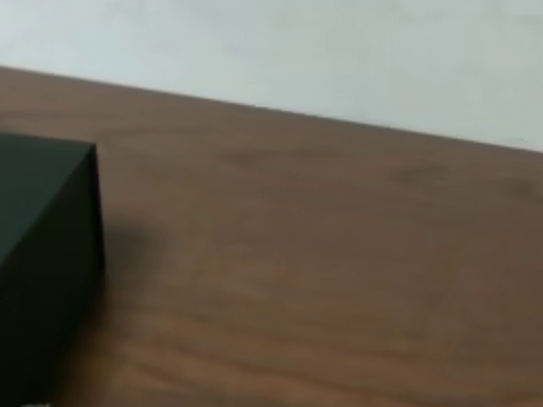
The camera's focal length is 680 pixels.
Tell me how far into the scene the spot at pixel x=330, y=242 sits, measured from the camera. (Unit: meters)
The camera is 0.448 m from the spot at pixel x=330, y=242.
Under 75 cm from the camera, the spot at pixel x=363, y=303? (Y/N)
Y.
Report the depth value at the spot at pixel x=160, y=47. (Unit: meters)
Depth: 0.627 m.
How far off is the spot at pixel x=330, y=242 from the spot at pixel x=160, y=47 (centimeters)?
~27.8 cm
